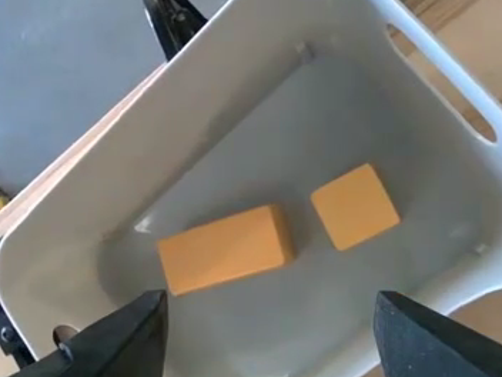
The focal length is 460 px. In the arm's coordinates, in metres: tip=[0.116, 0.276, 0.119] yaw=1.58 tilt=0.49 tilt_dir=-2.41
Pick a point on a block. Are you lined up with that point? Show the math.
Block: pixel (352, 203)
Going straight down, the gripper lands at: (345, 273)
Gap right in the image ≈ 0.007 m
Gap up in the image ≈ 0.033 m
Image right, in the arm's axes = (cos(yaw), sin(yaw)) = (cos(1.58), sin(1.58)) = (-0.009, 1.000)
Image up, in the arm's axes = (-sin(yaw), cos(yaw)) = (-1.000, -0.009)
Move = gap right × image right + gap up × image up = 0.007 × (-0.009, 1.000) + 0.033 × (-1.000, -0.009) = (-0.033, 0.007) m
Goal = tip + move = (0.116, 0.276) + (-0.033, 0.007) = (0.083, 0.283) m
Length of the move = √((-0.033)² + 0.007²) = 0.034 m
Lined up (within 0.02 m)? 0.034 ≥ 0.02, so no
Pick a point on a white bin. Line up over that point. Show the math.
White bin: pixel (288, 99)
Going straight down, the gripper lands at: (345, 273)
Gap right in the image ≈ -0.027 m
Gap up in the image ≈ 0.090 m
Image right, in the arm's axes = (cos(yaw), sin(yaw)) = (cos(1.58), sin(1.58)) = (-0.009, 1.000)
Image up, in the arm's axes = (-sin(yaw), cos(yaw)) = (-1.000, -0.009)
Move = gap right × image right + gap up × image up = -0.027 × (-0.009, 1.000) + 0.090 × (-1.000, -0.009) = (-0.090, -0.028) m
Goal = tip + move = (0.116, 0.276) + (-0.090, -0.028) = (0.026, 0.248) m
Length of the move = √((-0.090)² + (-0.028)²) = 0.094 m
Already lined up (within 0.02 m)? 0.094 ≥ 0.02, so no
